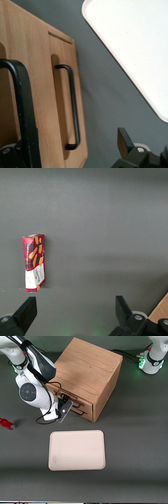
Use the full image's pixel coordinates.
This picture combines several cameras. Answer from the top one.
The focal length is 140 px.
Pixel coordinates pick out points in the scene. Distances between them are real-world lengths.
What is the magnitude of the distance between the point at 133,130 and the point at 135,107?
63mm

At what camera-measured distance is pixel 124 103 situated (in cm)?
35.7

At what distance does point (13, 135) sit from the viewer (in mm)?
148

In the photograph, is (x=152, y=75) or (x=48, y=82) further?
(x=152, y=75)

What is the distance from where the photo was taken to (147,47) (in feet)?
1.067

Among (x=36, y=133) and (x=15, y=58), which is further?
(x=15, y=58)

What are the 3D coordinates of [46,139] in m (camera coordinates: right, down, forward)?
(-0.058, 0.085, 0.208)

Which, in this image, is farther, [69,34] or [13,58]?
[69,34]

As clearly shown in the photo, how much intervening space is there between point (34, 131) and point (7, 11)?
148 mm

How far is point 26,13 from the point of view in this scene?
0.653 feet

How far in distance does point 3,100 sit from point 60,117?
0.135 meters

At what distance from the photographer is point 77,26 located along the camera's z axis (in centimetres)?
37.4

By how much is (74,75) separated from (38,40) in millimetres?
155

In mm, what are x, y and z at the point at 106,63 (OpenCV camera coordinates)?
(60, -55, 361)

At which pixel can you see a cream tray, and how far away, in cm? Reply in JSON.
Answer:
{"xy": [139, 52], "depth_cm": 33.2}

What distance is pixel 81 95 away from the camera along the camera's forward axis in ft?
1.285

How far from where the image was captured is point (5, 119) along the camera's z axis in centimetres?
14.3

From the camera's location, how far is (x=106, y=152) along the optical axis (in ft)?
1.268
